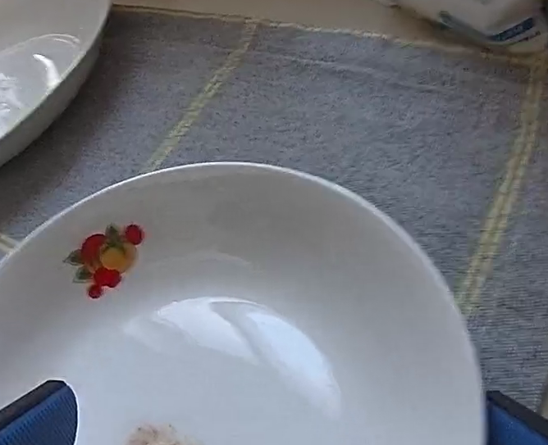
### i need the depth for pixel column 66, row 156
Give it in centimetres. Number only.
28.6

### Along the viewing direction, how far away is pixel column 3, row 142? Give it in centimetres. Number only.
26.5

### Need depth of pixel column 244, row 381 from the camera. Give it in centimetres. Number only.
18.7

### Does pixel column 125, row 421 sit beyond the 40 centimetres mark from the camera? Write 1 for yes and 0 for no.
0

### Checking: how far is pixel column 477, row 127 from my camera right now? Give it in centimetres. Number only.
22.4

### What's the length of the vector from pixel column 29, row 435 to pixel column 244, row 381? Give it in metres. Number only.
0.091

